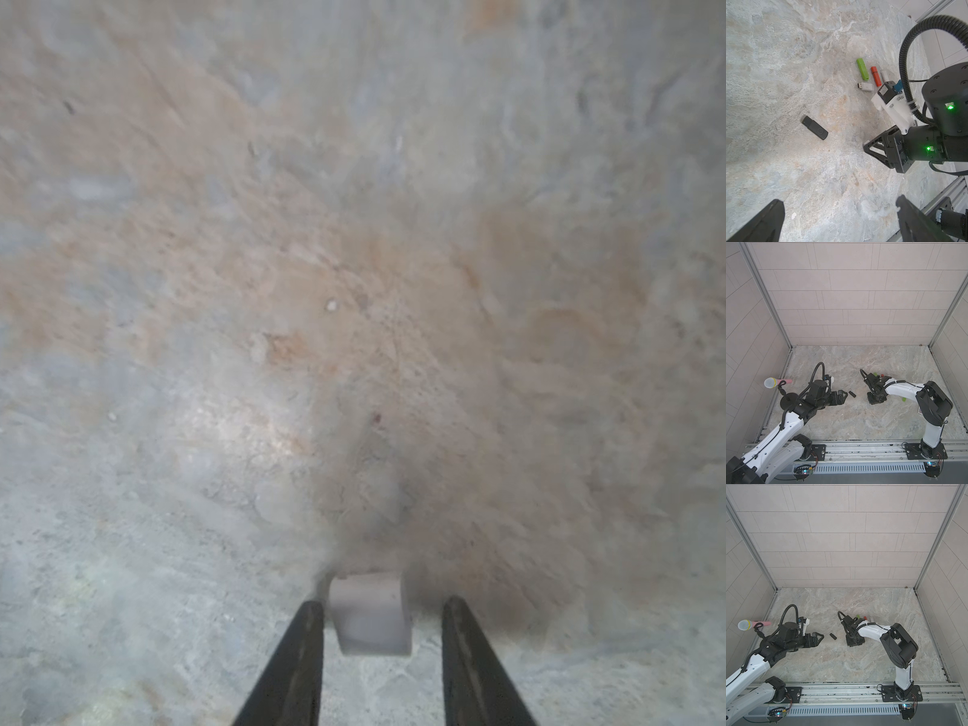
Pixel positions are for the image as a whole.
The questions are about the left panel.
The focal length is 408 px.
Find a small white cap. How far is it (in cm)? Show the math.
Pixel: (371, 613)
Endpoints: (367, 572), (367, 655)
Size in pixels = 655 − 572 = 83 px
Physical size ≈ 1.9 cm
Distance from the camera = focal length × physical size / size in pixels = 408 × 1.9 / 83 = 9.3 cm
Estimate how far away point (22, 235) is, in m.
0.076
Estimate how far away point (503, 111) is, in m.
0.063
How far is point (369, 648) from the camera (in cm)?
9.5
